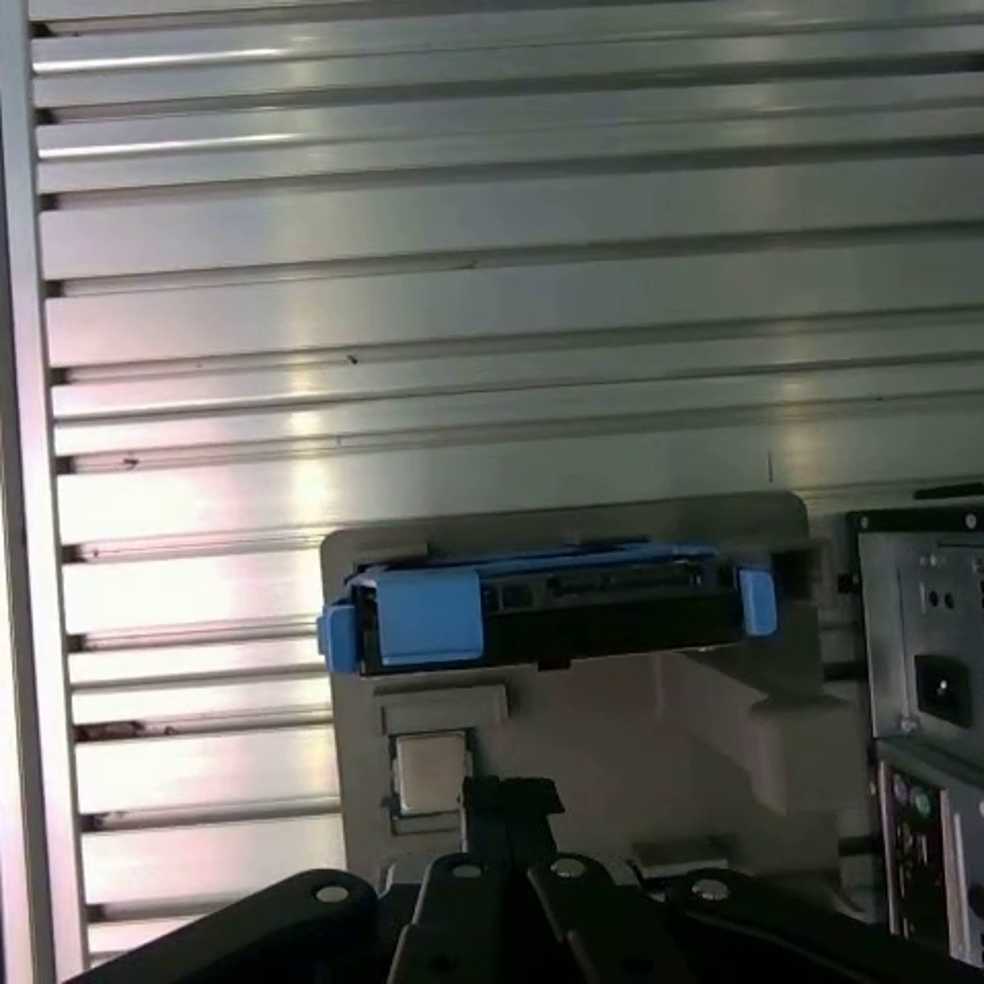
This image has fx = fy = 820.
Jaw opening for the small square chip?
3.2 cm.

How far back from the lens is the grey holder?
35.8 cm.

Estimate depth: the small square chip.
34.6 cm.

